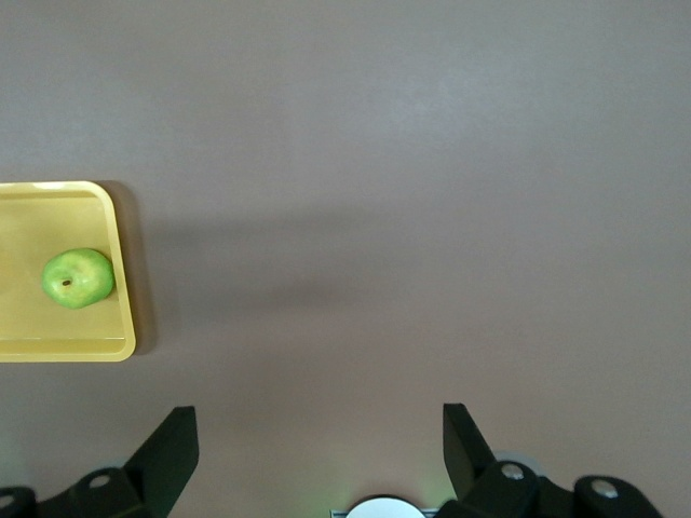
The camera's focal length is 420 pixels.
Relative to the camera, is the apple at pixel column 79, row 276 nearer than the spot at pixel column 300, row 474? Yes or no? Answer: Yes.
